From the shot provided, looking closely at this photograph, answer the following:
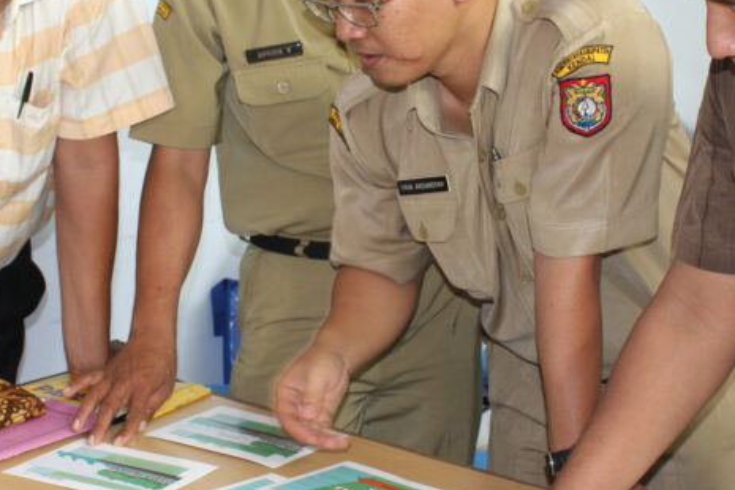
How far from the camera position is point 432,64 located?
1.97m

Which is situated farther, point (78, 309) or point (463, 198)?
point (78, 309)

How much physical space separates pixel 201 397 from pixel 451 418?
57 cm

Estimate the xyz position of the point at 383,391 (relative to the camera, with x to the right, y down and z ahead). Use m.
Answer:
(0.03, 0.28, 2.66)

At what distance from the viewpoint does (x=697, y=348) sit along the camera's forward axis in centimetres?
172

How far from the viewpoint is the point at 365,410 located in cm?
266

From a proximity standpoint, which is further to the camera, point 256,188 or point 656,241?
point 256,188

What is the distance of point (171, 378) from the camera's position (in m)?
2.29

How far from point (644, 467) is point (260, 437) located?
639mm

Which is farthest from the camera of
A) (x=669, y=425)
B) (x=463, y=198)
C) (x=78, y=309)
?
(x=78, y=309)

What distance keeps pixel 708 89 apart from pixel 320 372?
733 mm

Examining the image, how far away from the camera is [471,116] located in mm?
2018

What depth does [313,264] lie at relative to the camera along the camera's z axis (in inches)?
107

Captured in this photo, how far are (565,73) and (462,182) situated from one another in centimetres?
26

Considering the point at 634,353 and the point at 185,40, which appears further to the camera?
the point at 185,40

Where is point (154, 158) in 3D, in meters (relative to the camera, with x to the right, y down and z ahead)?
(-0.38, -0.16, 2.55)

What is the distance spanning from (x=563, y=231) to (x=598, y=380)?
0.73ft

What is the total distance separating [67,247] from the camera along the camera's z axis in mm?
2510

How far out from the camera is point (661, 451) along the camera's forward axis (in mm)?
1749

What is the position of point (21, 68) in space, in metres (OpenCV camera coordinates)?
(-0.58, -0.29, 2.35)

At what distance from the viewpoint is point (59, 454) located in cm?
206

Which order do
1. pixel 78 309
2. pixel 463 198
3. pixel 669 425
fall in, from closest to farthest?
pixel 669 425 → pixel 463 198 → pixel 78 309

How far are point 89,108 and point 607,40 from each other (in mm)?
964
